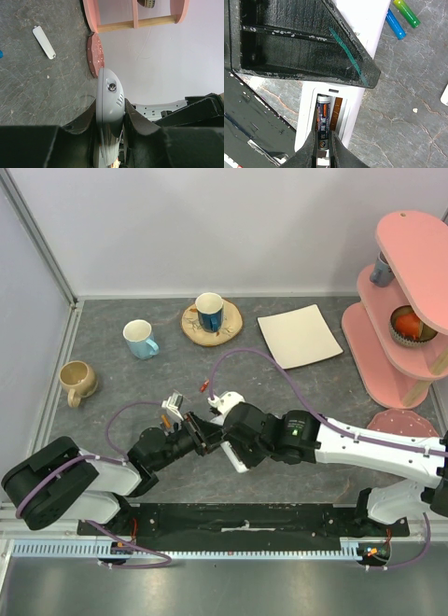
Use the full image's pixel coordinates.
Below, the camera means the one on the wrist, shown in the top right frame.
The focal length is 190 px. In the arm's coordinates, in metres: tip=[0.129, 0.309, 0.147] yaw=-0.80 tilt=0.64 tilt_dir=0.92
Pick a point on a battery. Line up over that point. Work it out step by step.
Battery: pixel (323, 116)
Going straight down, the gripper lands at: (322, 134)
Gap right in the image ≈ 0.002 m
Gap up in the image ≈ 0.018 m
Image right, in the arm's axes = (cos(yaw), sin(yaw)) = (cos(-0.80), sin(-0.80)) = (0.697, -0.717)
Image up, in the arm's axes = (-sin(yaw), cos(yaw)) = (0.717, 0.697)
Move = gap right · image right + gap up · image up = 0.002 · (0.697, -0.717) + 0.018 · (0.717, 0.697) = (0.014, 0.011) m
Goal = tip + move = (0.129, 0.309) + (0.014, 0.011) = (0.143, 0.320) m
Length of the move = √(0.014² + 0.011²) = 0.018 m
Lined up before the move (within 0.02 m)? 0.018 < 0.02, so yes
